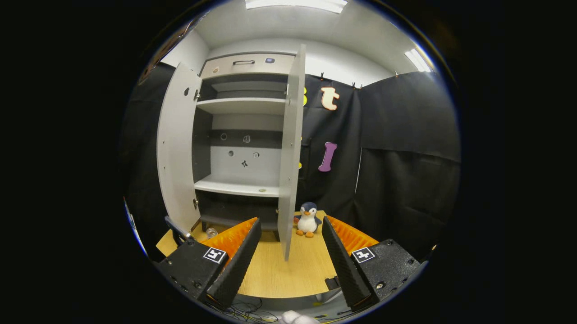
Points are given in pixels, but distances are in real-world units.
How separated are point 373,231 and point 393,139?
0.939 meters

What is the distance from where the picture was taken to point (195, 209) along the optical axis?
534 millimetres

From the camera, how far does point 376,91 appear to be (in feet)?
2.517

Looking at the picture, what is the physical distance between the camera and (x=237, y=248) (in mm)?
86

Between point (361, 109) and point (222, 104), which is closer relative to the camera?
point (222, 104)

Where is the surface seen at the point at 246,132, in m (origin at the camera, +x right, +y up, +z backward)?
(-0.244, 0.261, -0.728)

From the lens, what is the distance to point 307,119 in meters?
1.014

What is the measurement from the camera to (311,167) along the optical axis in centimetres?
115.5

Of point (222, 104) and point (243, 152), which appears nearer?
point (222, 104)

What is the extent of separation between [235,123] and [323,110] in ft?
2.390

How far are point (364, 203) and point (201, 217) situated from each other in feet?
4.425

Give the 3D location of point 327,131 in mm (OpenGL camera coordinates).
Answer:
(332, 398, -1080)

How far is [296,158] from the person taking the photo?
12.49 inches

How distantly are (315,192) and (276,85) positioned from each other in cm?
103.9

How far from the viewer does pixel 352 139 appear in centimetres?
112.7

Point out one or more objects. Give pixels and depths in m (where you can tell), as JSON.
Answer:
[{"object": "counter", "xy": [288, 274]}, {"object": "toy penguin", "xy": [308, 219], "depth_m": 0.717}]

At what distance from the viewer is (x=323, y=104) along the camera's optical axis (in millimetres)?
987
